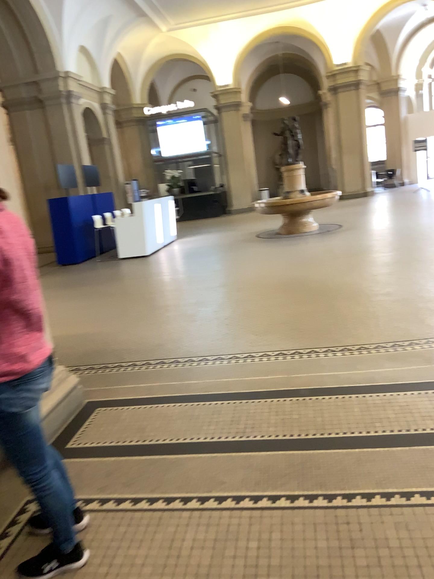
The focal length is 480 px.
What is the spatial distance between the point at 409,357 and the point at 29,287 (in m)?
2.69

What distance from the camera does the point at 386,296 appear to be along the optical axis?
4777 mm

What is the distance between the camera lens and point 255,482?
224 centimetres

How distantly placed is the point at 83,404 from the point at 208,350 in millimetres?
1197

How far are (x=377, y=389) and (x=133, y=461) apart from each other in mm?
1542

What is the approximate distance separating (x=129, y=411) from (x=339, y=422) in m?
1.34

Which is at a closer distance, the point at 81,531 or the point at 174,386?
the point at 81,531

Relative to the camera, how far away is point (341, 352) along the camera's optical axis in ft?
12.0

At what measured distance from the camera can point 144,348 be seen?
171 inches

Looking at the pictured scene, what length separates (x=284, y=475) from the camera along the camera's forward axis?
225 centimetres

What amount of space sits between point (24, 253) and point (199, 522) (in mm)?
1320

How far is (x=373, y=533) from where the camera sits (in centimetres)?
184

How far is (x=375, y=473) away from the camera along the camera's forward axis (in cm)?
216

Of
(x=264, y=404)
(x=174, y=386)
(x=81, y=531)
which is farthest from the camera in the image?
(x=174, y=386)

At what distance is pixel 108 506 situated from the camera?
2.22 meters

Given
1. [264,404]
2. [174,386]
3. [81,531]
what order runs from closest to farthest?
[81,531] < [264,404] < [174,386]

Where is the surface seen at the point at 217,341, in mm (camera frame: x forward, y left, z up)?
(4305, 8, -480)

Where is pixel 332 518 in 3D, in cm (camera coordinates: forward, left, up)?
(195, -46, -93)

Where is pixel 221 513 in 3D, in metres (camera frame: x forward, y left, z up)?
(2.07, -0.02, -0.97)

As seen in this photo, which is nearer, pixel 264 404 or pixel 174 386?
pixel 264 404

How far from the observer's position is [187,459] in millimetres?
2506

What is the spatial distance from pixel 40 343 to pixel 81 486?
1.06 metres
